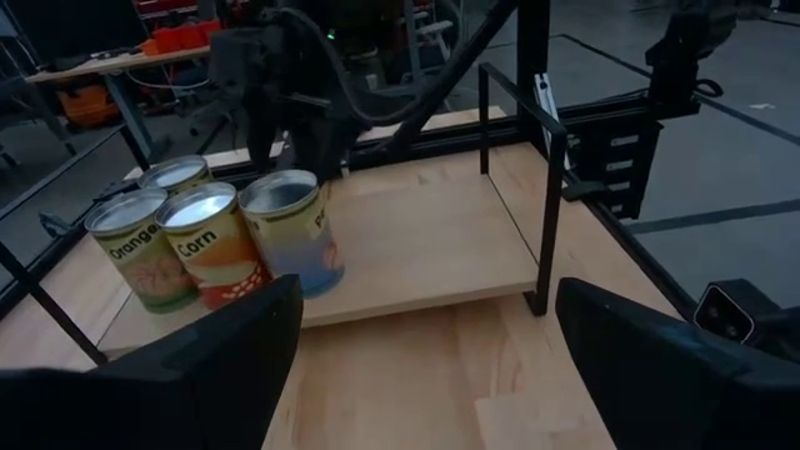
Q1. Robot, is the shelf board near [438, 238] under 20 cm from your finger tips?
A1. Nope.

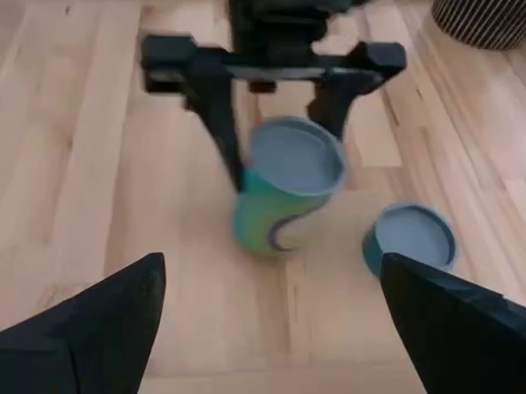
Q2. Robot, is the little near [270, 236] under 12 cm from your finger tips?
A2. Nope.

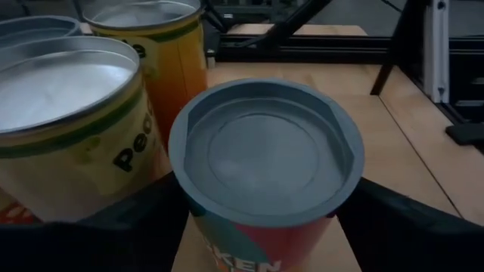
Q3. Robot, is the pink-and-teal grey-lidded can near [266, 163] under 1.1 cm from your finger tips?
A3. Nope.

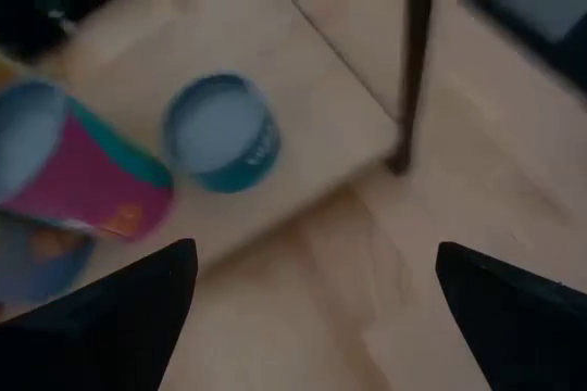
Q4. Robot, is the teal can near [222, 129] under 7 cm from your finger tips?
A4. Nope.

